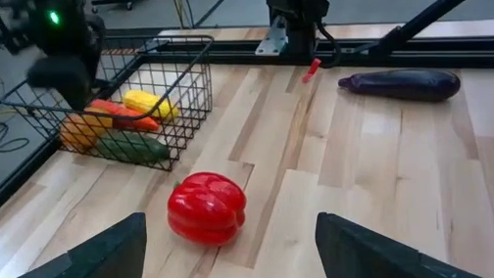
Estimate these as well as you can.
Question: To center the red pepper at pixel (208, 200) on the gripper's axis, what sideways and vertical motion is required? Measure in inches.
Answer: Left 0.2in, then down 3.5in.

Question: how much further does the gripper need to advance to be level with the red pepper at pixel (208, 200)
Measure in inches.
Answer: 8.2in.

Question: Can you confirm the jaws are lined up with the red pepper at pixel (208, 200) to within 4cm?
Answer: no

